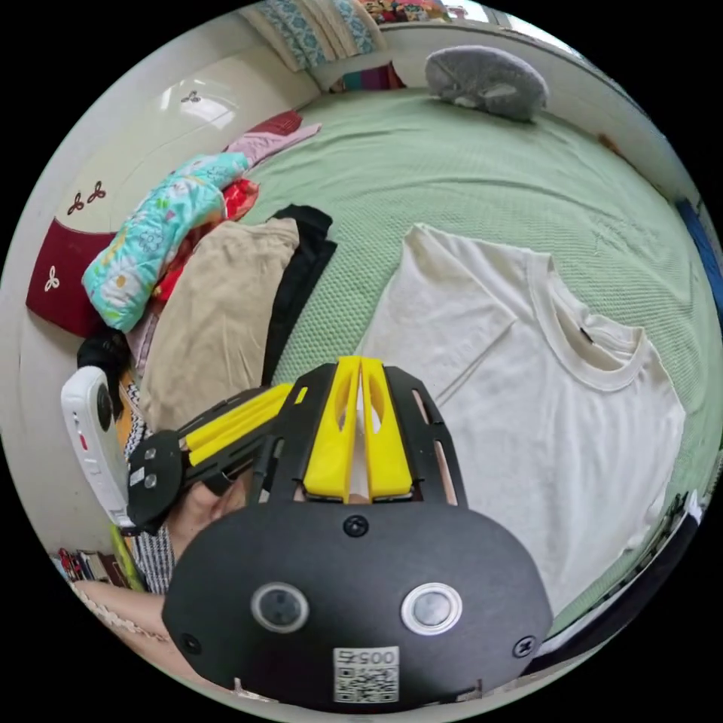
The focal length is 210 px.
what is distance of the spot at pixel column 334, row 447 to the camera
7.1cm.

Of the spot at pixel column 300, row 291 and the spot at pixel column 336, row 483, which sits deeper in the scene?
The spot at pixel column 300, row 291.

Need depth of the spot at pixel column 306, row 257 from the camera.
20.5cm.

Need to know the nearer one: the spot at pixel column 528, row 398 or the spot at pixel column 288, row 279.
The spot at pixel column 528, row 398.

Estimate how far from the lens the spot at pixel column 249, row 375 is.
18.7cm.

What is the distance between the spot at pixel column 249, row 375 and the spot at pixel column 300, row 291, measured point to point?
10.1cm.

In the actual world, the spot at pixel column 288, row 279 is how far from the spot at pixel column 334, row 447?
18.0cm.

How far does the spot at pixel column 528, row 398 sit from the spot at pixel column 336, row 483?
17.6cm.

